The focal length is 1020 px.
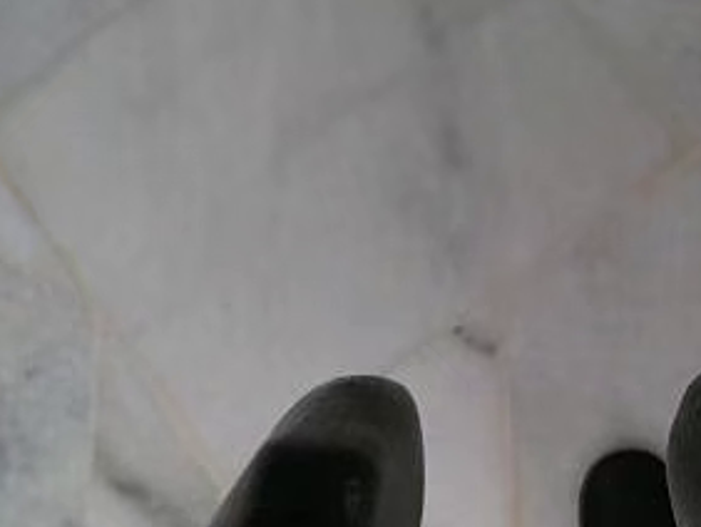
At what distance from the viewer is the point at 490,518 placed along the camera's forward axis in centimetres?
65.5

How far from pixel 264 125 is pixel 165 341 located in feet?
0.54

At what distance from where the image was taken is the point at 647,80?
0.67 metres

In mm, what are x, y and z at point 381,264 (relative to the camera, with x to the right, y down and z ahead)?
(22, 1, 694)

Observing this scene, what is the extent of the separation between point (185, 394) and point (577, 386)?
0.879 feet

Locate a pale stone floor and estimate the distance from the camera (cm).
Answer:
(175, 70), 74.5 cm

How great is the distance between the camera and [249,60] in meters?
0.73

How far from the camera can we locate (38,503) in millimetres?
723

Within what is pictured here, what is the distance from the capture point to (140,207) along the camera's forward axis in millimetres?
736

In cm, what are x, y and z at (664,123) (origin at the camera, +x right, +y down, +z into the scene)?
(21.1, -9.4, 66.7)

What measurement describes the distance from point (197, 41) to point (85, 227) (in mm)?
153

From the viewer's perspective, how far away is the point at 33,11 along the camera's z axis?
2.539 ft

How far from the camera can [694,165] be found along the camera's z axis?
0.66 metres

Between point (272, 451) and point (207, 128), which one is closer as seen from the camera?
point (272, 451)

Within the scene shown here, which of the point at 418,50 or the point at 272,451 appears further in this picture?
the point at 418,50

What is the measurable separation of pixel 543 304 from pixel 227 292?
21.7 centimetres

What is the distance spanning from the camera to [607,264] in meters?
0.66
